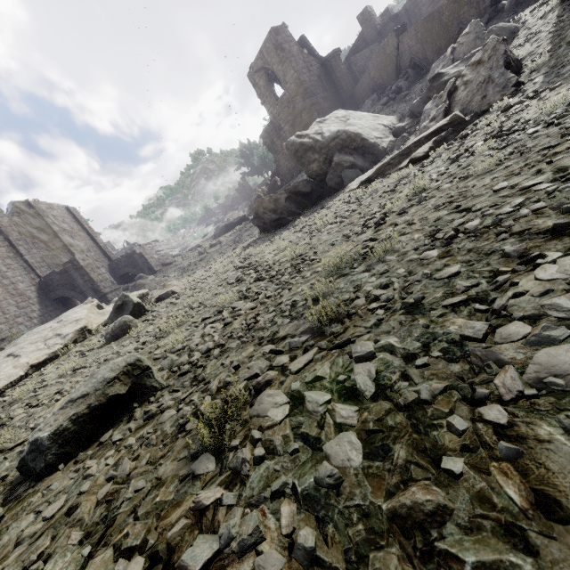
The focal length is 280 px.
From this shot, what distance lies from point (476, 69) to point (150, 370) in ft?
37.9

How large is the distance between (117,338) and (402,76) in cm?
2293

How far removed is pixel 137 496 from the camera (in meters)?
1.54

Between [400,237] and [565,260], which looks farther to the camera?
[400,237]

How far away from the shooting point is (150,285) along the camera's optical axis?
16500mm

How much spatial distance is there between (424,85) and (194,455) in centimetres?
1844

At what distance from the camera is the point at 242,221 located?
1476 inches

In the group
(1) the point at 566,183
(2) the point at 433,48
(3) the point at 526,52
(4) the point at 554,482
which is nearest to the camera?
(4) the point at 554,482

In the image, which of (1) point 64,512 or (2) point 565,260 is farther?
(1) point 64,512

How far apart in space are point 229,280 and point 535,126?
639 centimetres

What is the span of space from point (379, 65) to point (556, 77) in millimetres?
19421

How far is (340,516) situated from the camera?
94 cm

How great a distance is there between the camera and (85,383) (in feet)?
8.56

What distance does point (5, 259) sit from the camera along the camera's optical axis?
18.1 metres

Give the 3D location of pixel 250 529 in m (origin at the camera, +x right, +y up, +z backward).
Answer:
(-0.12, -0.87, -1.01)

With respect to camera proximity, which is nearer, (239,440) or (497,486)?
(497,486)

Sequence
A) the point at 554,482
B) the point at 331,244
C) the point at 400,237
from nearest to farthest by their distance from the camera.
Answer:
1. the point at 554,482
2. the point at 400,237
3. the point at 331,244

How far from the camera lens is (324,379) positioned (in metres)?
1.63

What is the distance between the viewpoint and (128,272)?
30.2 m

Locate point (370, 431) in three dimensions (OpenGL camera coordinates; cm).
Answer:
(35, -60, -117)

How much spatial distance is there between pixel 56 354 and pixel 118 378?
6900mm

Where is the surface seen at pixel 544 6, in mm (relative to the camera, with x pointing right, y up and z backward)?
(8846, 9483, -9711)

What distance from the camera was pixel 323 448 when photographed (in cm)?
120
